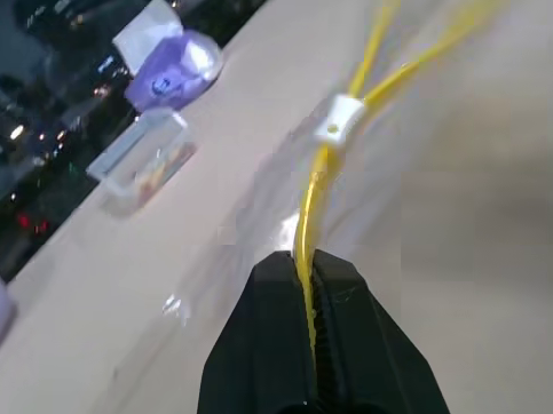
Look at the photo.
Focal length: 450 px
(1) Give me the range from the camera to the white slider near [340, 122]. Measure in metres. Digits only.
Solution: 0.094
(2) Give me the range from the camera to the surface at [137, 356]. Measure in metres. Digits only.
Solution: 0.233
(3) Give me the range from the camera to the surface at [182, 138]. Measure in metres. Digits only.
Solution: 0.414
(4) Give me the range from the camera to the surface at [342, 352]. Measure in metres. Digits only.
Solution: 0.064
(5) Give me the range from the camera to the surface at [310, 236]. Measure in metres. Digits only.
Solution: 0.089
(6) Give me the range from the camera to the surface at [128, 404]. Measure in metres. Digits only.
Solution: 0.209
